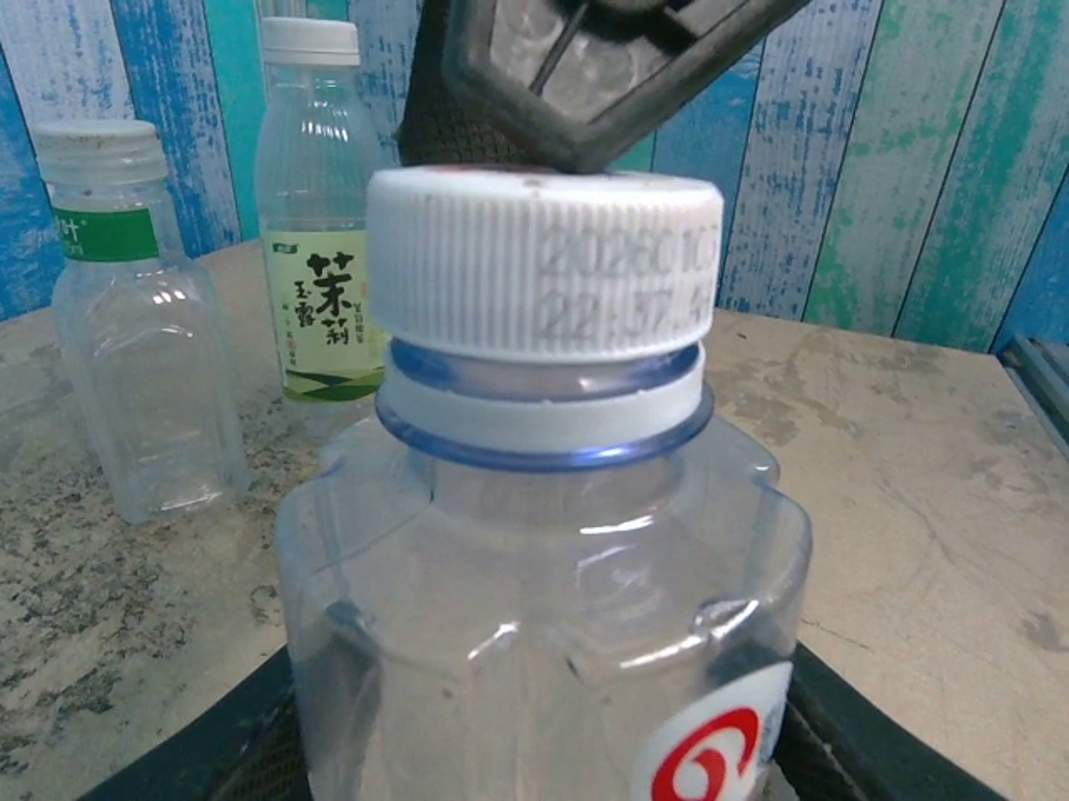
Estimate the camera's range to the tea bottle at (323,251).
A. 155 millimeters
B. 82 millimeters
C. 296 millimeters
C
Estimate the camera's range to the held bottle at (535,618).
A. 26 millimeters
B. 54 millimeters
B
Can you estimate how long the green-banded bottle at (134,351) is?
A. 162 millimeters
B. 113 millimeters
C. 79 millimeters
A
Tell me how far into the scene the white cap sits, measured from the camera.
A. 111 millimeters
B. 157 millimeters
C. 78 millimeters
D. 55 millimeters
D
